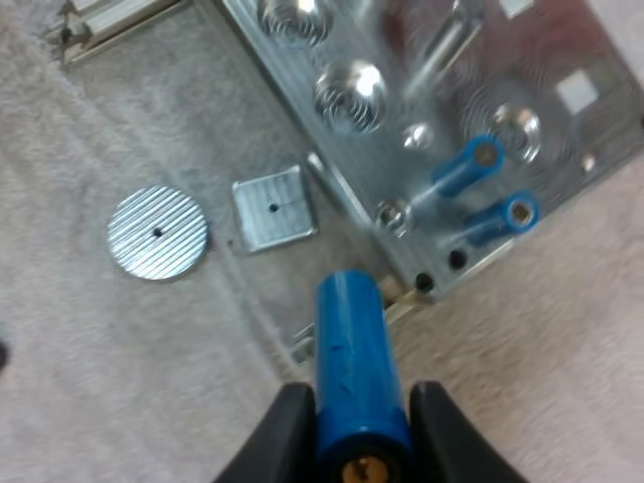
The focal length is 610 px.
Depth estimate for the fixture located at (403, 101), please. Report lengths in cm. 32.8
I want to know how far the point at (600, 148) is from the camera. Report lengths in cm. 34.6
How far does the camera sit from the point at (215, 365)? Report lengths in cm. 35.1
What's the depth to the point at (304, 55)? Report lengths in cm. 32.2
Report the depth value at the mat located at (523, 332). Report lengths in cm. 38.7
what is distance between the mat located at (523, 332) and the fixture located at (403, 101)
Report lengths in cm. 16.6
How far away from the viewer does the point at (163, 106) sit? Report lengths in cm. 36.3
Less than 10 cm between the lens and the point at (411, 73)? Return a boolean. False
